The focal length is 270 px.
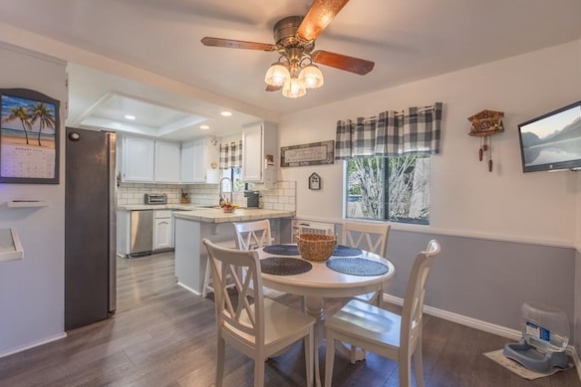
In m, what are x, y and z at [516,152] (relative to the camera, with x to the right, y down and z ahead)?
(1.85, -0.33, 2.28)

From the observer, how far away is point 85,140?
223 cm

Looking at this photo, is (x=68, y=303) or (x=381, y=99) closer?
(x=68, y=303)

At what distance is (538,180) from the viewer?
220 centimetres

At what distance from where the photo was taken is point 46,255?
1962 mm

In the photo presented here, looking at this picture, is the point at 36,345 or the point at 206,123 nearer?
the point at 36,345

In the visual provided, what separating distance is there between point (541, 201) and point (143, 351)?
3.27 metres

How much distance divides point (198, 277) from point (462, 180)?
2852mm

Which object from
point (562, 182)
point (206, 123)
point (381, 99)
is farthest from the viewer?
point (206, 123)

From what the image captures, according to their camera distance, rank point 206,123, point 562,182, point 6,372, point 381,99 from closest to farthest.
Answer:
1. point 6,372
2. point 562,182
3. point 381,99
4. point 206,123

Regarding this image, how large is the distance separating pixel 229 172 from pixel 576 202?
4328mm

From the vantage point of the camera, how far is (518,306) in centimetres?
224

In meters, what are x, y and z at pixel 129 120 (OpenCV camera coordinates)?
(-2.66, -1.19, 4.31)

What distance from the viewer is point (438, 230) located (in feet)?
8.65

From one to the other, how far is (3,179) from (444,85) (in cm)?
366

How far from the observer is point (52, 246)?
6.52ft

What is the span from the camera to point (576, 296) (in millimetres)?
2013

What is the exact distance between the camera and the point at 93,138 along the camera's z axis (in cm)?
227

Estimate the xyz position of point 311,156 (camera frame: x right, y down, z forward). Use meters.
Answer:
(0.27, -0.49, 3.64)

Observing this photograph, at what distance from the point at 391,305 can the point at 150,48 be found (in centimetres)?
327

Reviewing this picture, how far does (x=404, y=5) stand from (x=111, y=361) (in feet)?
9.81

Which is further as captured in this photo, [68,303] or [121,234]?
[121,234]

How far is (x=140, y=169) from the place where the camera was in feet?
15.7
